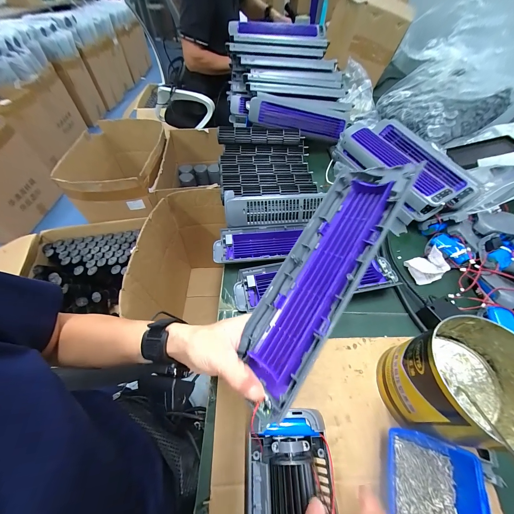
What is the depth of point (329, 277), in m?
0.201
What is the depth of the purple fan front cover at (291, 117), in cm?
60.7
